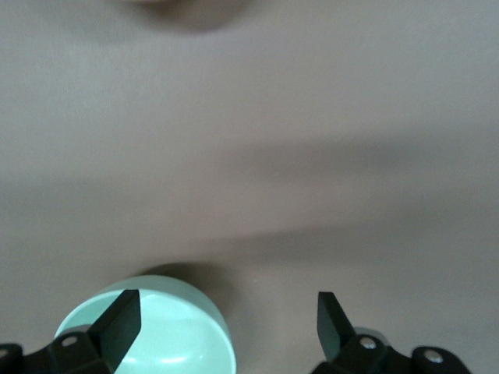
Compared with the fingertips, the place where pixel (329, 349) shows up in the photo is lower.
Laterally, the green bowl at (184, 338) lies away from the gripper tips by 5.0 cm to the left.
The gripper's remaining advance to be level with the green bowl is 10.4 cm.
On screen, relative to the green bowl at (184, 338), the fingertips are higher.
